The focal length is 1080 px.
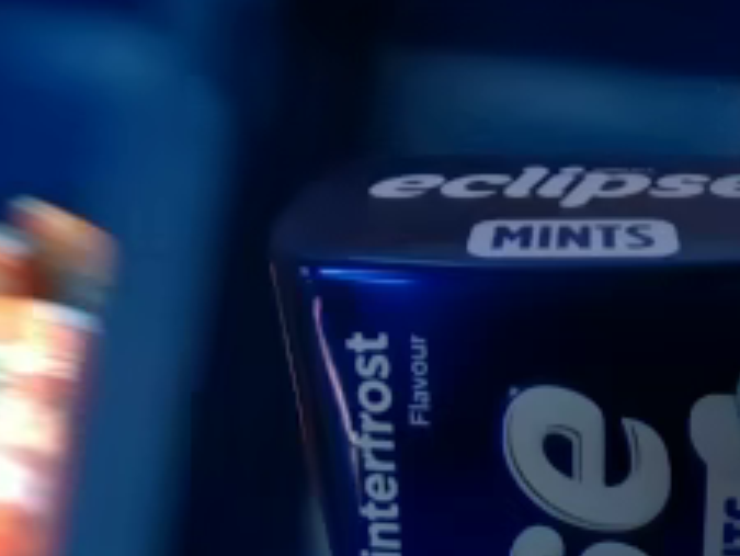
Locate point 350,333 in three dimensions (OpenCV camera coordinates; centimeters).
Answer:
(-0.1, 0.3, 6.6)

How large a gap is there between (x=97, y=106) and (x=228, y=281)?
86 mm

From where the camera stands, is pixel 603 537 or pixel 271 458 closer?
pixel 603 537

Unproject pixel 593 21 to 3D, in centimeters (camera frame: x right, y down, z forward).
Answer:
(4.2, -4.8, 19.6)

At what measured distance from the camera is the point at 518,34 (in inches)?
8.18

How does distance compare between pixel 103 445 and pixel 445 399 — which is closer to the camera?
pixel 445 399

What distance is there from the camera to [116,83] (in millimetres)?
231

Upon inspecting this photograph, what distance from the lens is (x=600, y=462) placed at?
0.220ft

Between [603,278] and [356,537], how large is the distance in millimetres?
24

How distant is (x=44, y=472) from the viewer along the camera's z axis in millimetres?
175

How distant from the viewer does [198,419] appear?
0.500ft

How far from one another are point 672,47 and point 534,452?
151 mm

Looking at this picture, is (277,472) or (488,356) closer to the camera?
(488,356)

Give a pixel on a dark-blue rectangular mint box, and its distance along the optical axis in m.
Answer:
[580, 478], 0.067 m

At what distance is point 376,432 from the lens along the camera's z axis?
6.9 cm

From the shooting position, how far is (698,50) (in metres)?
0.199

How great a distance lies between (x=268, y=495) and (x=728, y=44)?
115 mm

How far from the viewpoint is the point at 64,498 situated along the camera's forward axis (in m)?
0.145
